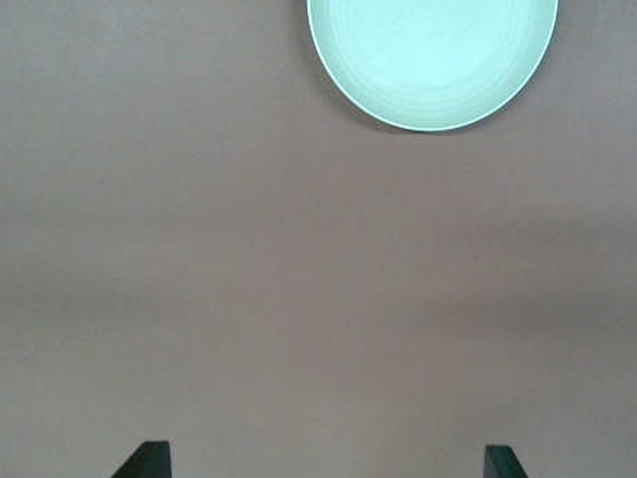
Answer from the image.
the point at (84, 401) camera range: 64.3 cm.
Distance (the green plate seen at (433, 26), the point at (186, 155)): 27.4 cm.
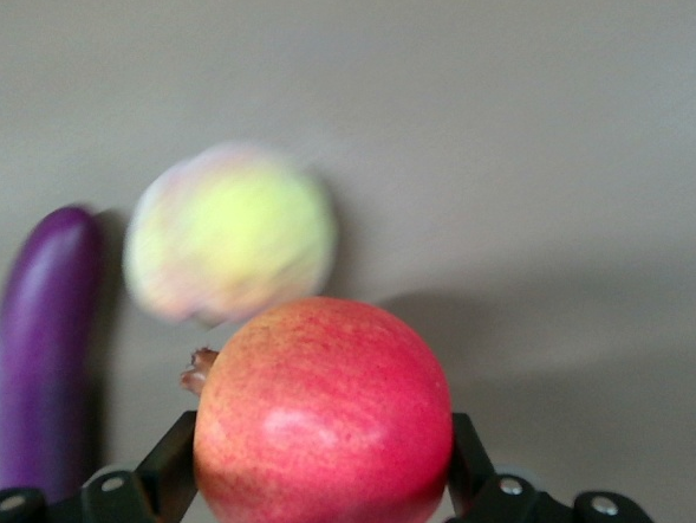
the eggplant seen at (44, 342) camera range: 21.2 cm.
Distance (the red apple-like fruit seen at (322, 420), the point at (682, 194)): 20.2 cm.
